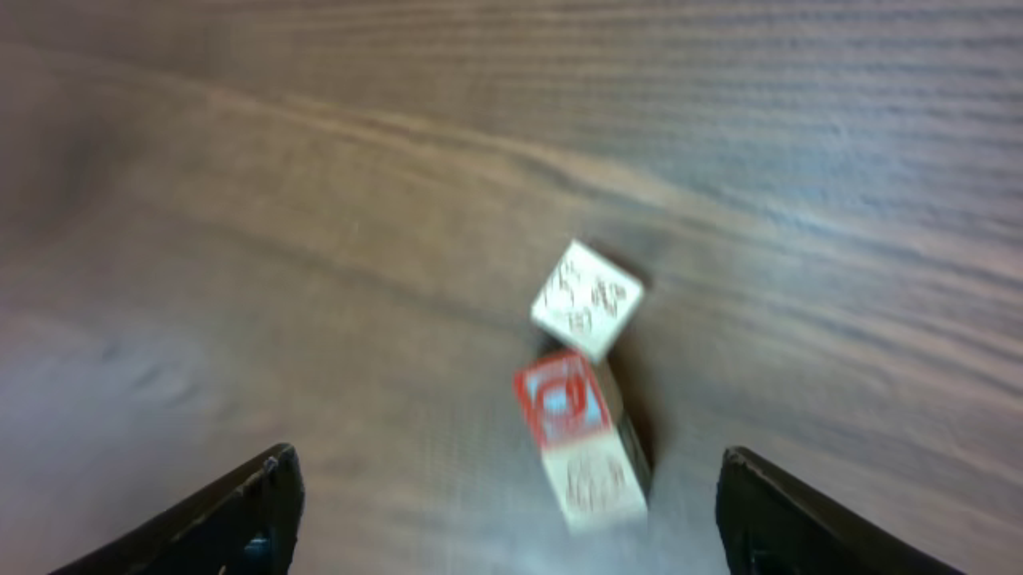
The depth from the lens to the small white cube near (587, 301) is 180 mm.
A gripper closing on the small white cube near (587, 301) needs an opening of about 30 mm.
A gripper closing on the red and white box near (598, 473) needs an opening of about 34 mm.
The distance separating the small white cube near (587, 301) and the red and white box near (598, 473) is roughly 60 mm.
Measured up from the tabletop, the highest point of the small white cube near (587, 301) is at 31 mm.
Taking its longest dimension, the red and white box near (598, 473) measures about 61 mm.
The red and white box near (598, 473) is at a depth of 180 mm.
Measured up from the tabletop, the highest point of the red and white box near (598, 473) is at 31 mm.
